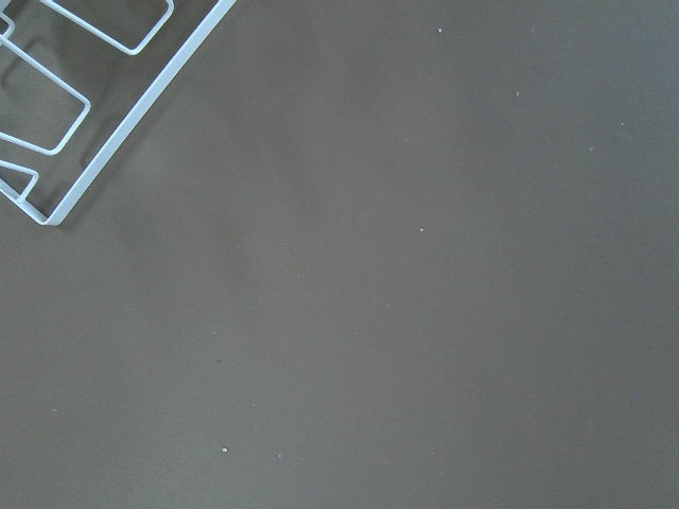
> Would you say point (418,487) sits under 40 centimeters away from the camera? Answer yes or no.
yes
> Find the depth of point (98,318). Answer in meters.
0.343 meters
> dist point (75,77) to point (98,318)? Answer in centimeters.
16.8 centimeters
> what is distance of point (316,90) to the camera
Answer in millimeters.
332 millimeters
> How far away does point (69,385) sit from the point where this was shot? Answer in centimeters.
34.5 centimeters
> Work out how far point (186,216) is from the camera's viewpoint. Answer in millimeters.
339 millimeters
